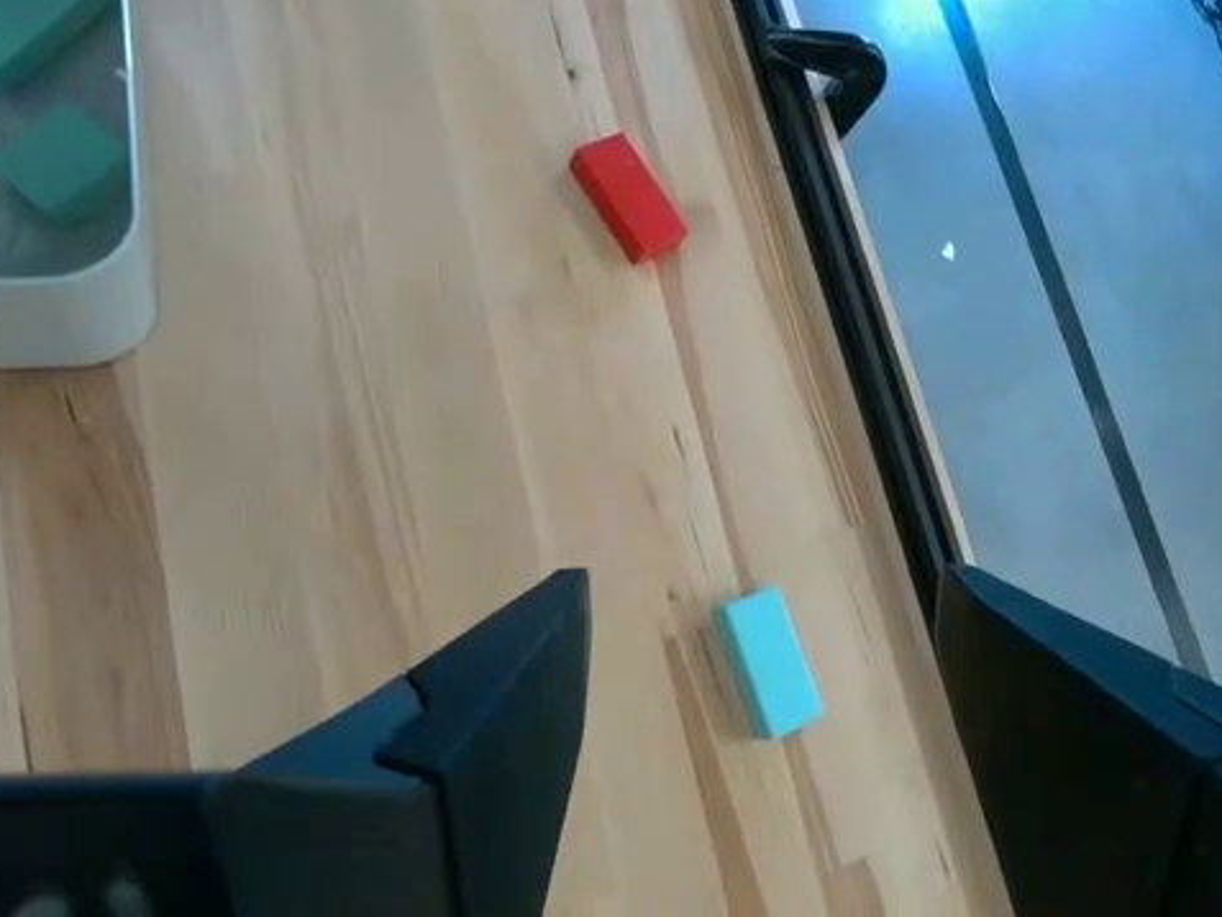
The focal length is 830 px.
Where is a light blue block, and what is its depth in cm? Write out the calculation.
Position in the image: (762, 664)
Edge pixels: (745, 599), (794, 731)
Span in the image = sqrt((794 - 745)^2 + (731 - 599)^2) = 141 px
Physical span ≈ 6.0 cm
Depth = focal length * physical span / span in the image = 830 * 6.0 / 141 = 35.3 cm
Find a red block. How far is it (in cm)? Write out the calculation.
Position in the image: (626, 198)
Edge pixels: (589, 142), (668, 256)
Span in the image = sqrt((668 - 589)^2 + (256 - 142)^2) = 139 px
Physical span ≈ 6.7 cm
Depth = focal length * physical span / span in the image = 830 * 6.7 / 139 = 40.0 cm
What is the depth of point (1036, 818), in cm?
8.1
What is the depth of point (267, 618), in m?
0.30
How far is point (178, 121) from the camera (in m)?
0.34
